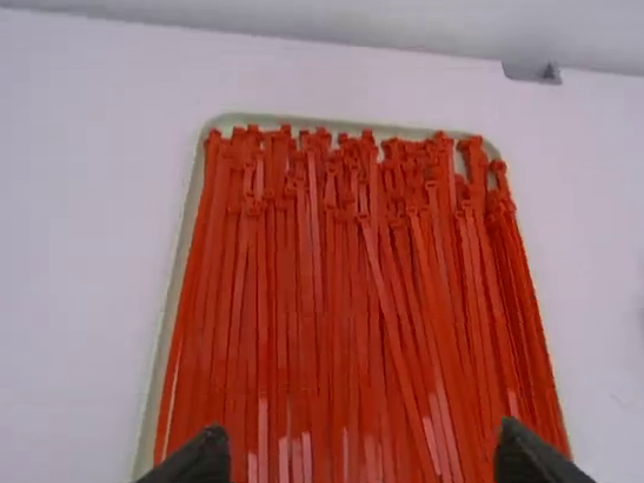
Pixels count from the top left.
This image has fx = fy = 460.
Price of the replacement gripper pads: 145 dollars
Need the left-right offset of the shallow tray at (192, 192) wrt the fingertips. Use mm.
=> Roughly 128 mm left for the shallow tray at (192, 192).
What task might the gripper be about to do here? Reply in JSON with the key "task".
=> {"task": "possibly picking up a cable tie or moving the container"}
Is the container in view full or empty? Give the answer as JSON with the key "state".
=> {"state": "full"}
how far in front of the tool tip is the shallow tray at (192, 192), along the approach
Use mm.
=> 269 mm along the approach axis.
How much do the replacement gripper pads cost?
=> 145 dollars
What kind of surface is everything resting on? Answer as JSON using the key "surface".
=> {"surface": "plain white or pale surface"}
